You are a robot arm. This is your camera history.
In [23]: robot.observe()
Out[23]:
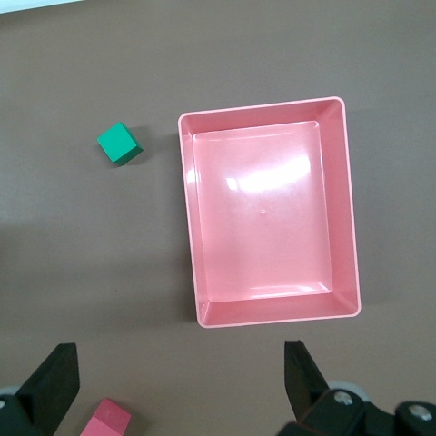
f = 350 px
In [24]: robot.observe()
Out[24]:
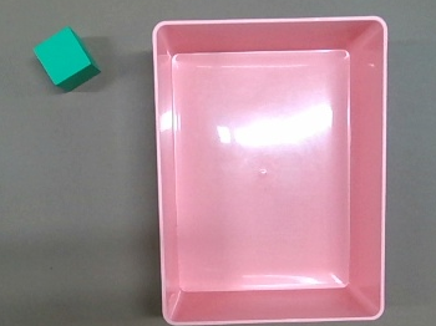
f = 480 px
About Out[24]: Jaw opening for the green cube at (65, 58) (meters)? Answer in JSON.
{"answer_m": 0.052}
